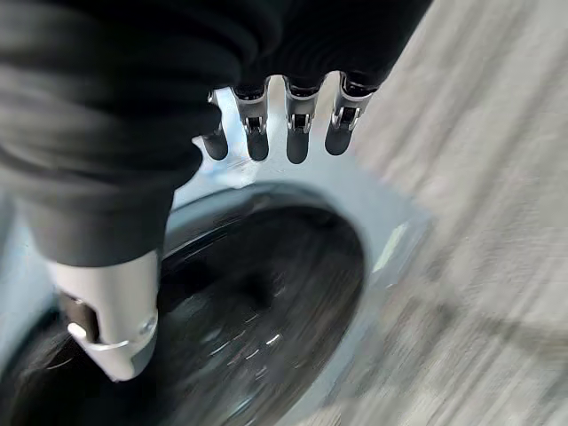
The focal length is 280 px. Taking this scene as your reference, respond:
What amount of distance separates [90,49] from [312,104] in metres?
0.110

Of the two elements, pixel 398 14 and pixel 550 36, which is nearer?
pixel 398 14

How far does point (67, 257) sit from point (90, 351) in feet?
0.125

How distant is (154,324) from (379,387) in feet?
2.139

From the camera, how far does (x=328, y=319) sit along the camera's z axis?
0.364 meters

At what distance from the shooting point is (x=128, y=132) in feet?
0.155

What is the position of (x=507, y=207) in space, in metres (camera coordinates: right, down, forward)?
(0.448, -0.036, 0.533)

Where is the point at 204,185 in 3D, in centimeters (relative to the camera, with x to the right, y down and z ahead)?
(-4.8, -2.9, 20.4)

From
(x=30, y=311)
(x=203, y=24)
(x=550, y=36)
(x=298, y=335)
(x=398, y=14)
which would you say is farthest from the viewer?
(x=550, y=36)

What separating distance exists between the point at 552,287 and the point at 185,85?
662 mm

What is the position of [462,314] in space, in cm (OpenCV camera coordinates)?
(37.6, 17.3, 55.2)

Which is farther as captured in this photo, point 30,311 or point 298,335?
point 298,335

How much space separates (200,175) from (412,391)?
648mm

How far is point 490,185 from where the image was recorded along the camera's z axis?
0.557 metres

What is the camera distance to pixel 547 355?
0.463 meters

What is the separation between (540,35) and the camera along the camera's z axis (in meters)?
0.534

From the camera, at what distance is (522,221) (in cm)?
51.5

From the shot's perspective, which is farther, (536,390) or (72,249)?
(536,390)

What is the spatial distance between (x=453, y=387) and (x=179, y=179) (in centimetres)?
68.7

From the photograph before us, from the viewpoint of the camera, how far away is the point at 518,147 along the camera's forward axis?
0.537 m

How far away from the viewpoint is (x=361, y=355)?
55.2 cm

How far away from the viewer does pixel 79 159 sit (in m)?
0.047

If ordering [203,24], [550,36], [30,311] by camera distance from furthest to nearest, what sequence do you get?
[550,36] → [30,311] → [203,24]
